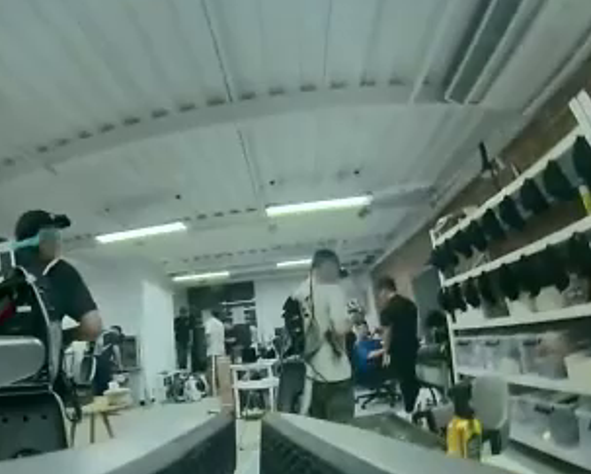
### Say which is more distant from the camera: the spot at (215, 133) or the spot at (422, 180). Format: JSON
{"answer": "spot at (422, 180)"}

### Camera-to-spot at (285, 88) range in m? No need to be exact. Format: JSON
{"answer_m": 2.3}

### How far does the camera sit from the spot at (172, 135) in m? No need to be exact. Format: JSON
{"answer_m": 2.3}

### Estimate the camera's range to the spot at (57, 112). (Unit: m) No need to be exact. Format: JSON
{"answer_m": 1.9}

### Distance of the spot at (512, 348) from the lens in m? No need to be exact. Format: JSON
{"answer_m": 1.9}

